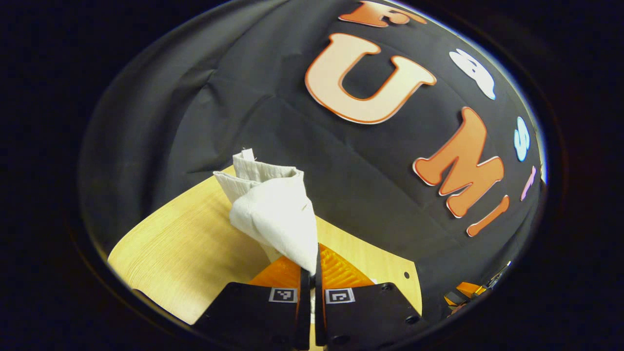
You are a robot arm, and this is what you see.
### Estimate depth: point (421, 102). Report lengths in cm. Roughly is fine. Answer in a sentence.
Its depth is about 30cm.

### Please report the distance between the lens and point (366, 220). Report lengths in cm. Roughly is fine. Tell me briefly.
57cm, roughly.

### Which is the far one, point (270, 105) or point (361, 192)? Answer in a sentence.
That's point (361, 192).

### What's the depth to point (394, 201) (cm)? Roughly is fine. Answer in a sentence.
The camera is 48cm from point (394, 201).

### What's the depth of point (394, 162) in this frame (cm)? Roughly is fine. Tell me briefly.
Roughly 42cm.

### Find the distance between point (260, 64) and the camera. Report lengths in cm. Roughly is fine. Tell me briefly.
32cm from the camera.

